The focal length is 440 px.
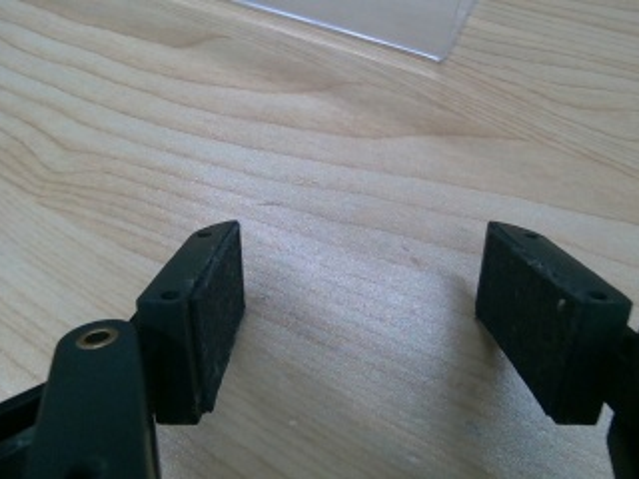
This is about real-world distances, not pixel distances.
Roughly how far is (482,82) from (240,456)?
13.5 centimetres

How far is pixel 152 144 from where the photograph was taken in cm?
13.6

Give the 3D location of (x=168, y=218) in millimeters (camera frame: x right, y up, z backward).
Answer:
(-42, 6, -123)

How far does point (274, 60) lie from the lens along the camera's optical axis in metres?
0.15

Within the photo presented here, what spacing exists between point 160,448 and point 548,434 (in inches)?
3.33

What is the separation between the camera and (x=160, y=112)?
14.3 centimetres

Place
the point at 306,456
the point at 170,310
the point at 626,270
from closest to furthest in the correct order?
the point at 170,310, the point at 306,456, the point at 626,270

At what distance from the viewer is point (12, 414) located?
0.06m

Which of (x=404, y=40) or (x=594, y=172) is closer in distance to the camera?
(x=594, y=172)

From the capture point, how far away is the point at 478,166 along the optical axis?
13.0 cm

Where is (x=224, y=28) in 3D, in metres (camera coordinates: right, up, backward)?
(-0.035, 0.079, -0.163)

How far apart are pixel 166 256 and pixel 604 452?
0.372 ft

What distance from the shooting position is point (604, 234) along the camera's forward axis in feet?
0.39

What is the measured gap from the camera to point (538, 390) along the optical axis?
7.4cm

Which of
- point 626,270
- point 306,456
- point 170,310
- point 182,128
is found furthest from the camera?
point 182,128

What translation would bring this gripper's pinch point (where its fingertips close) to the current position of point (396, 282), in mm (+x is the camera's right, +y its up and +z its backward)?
(9, -5, -1)

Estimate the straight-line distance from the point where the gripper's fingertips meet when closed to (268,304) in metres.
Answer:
0.03

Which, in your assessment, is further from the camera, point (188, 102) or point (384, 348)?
point (188, 102)

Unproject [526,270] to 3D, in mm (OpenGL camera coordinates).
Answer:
(37, -6, -77)

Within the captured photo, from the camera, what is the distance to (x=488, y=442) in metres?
0.09

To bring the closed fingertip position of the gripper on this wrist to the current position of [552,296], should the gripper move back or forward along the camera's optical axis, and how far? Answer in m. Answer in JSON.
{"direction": "back", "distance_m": 0.042}

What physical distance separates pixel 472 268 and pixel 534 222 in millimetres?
24

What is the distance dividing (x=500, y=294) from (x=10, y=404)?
0.08 meters

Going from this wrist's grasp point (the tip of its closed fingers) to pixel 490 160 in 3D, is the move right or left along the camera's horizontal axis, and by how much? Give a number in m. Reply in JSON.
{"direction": "right", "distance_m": 0.041}

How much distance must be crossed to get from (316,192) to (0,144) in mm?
101

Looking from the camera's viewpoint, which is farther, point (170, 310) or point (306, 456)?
point (306, 456)

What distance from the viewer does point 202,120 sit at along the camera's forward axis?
0.14 m
